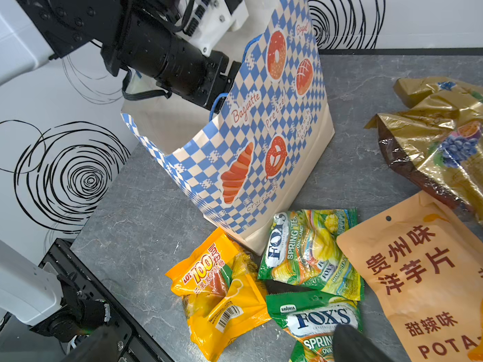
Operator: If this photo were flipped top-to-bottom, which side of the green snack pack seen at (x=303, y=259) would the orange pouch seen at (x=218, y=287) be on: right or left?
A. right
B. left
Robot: B
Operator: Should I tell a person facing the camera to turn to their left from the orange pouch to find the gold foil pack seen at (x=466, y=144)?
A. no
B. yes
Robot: B
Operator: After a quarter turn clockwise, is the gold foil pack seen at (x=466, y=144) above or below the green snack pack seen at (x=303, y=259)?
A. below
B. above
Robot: A
